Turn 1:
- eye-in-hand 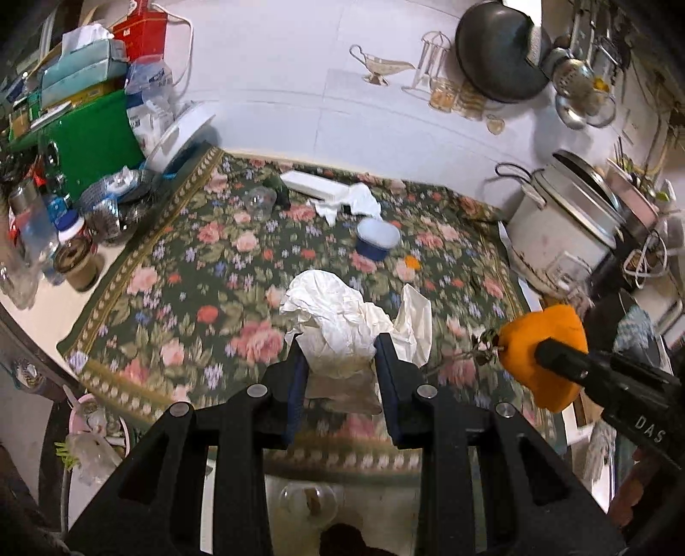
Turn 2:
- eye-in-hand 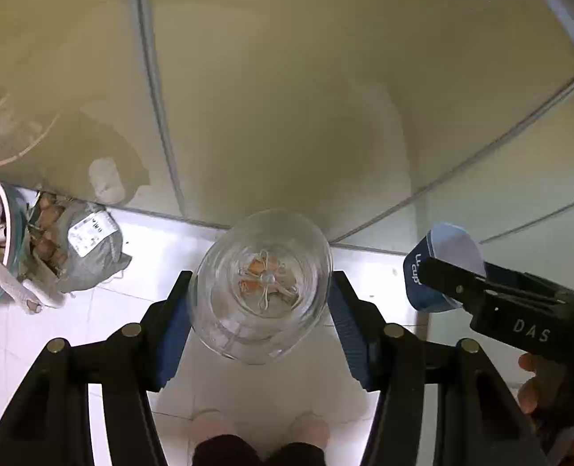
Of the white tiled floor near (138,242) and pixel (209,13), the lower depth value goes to pixel (209,13).
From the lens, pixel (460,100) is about 17.6 cm away.
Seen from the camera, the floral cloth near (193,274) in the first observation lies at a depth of 33.6 cm.
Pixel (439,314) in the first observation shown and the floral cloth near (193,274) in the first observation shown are 36.6 cm apart.
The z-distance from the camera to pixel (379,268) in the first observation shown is 41.8 cm.
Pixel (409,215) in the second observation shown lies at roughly 44.0 cm from the camera.
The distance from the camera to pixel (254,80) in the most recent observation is 19.0 cm.
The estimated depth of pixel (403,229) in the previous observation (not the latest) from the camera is 50.8 cm.
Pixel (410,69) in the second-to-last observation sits 39.2 cm from the camera.
